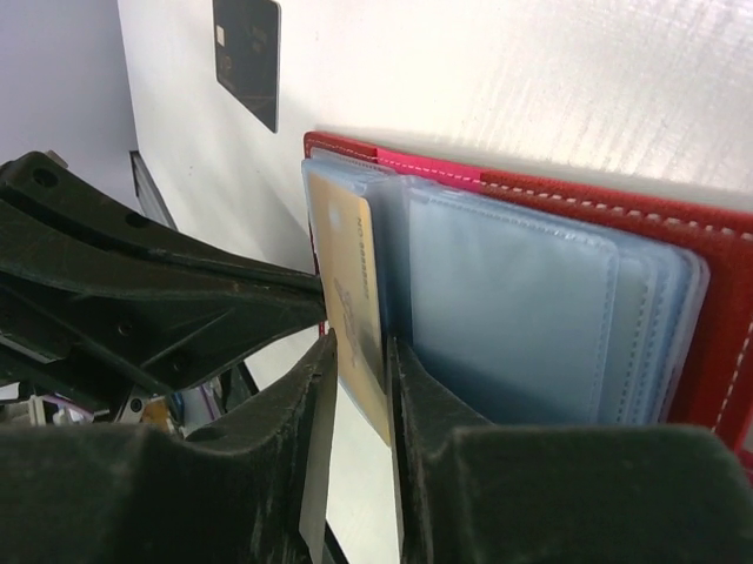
Reading the image line by line, starting at the top like a page of text, which of the gold-orange card @ (x=341, y=214) or the black card @ (x=247, y=24) comes earlier? Answer: the black card
If a marble started at the black card @ (x=247, y=24) and rolled straight toward the right edge of the photo, would it cross the photo's centre line? Answer: yes
If someone denied that the black card @ (x=247, y=24) is farther from the camera than the gold-orange card @ (x=341, y=214), would they be right or wrong? Answer: wrong
